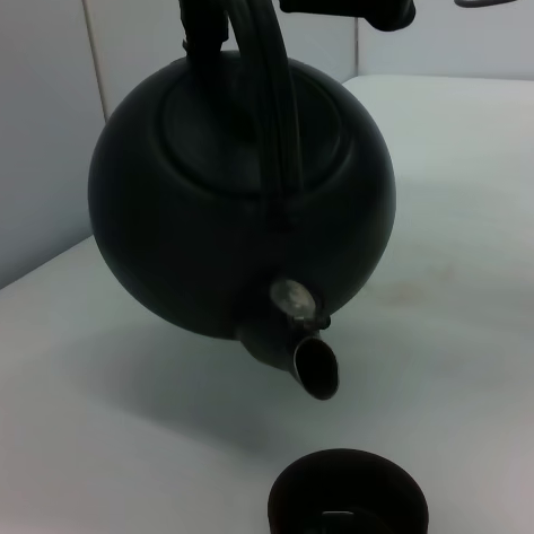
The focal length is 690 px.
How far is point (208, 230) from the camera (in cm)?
22.9
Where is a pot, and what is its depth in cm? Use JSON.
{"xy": [243, 207], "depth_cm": 22.6}
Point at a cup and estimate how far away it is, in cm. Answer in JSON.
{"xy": [348, 500], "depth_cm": 25.3}
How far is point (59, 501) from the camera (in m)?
0.278
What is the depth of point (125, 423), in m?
0.313
